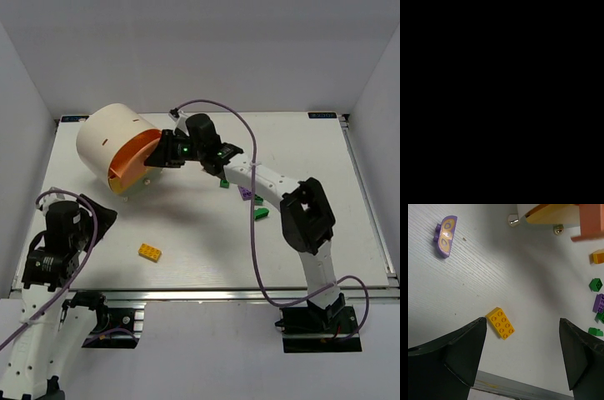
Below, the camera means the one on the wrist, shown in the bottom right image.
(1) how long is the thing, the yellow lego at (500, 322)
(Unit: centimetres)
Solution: roughly 6.6 centimetres
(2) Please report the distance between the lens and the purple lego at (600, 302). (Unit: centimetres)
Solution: roughly 53.9 centimetres
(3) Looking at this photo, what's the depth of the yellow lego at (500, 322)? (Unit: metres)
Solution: roughly 0.329 metres
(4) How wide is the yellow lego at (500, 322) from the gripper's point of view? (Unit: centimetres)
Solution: roughly 3.4 centimetres
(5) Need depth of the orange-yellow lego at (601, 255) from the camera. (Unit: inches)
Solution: roughly 18.8 inches
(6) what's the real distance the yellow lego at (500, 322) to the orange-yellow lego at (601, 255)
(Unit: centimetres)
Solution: roughly 36.3 centimetres
